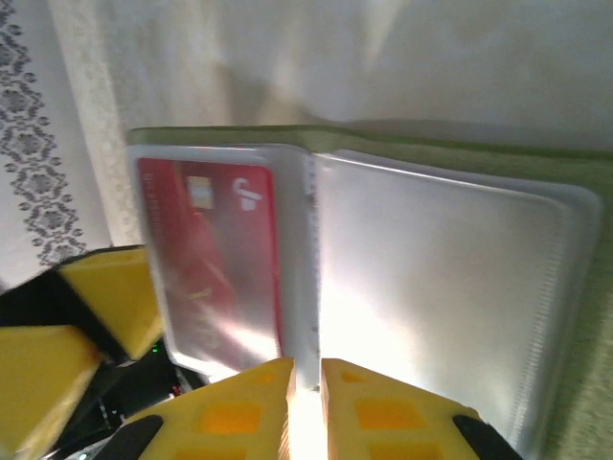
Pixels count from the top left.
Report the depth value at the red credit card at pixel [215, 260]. 13.3 cm
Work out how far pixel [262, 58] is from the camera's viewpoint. 12.8 cm
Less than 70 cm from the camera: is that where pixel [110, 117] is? Yes
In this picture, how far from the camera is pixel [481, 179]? 7.6 cm
